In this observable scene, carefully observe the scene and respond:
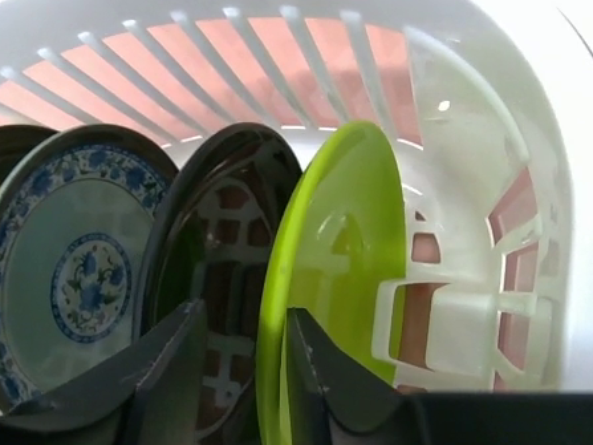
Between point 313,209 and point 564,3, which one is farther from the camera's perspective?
point 564,3

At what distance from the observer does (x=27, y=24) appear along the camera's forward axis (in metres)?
0.200

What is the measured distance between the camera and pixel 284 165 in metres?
0.224

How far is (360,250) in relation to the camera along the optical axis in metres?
0.222

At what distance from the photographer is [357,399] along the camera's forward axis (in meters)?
0.079

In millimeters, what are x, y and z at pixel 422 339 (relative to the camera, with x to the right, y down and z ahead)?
(55, 51, 229)

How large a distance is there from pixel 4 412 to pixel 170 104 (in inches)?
6.27

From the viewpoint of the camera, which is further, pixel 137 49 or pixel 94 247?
pixel 94 247

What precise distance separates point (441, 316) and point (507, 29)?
0.133 metres

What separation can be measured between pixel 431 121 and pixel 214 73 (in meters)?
0.096

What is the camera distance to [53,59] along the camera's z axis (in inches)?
8.64

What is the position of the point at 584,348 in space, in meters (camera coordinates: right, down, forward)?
(0.059, 0.026, 0.109)

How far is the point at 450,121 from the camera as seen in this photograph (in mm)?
200

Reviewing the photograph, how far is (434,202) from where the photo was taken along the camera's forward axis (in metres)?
0.274

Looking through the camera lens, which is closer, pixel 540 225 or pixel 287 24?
pixel 540 225

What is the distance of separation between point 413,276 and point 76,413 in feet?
0.723

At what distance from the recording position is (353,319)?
222 mm

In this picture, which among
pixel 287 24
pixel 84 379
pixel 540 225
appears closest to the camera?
pixel 84 379

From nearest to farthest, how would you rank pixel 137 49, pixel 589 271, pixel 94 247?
pixel 589 271, pixel 137 49, pixel 94 247

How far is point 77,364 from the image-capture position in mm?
235

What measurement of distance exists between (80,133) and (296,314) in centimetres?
14.0

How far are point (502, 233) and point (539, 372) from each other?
9.6 cm

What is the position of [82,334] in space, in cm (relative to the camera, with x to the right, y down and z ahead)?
(-10.2, 5.3, 24.0)
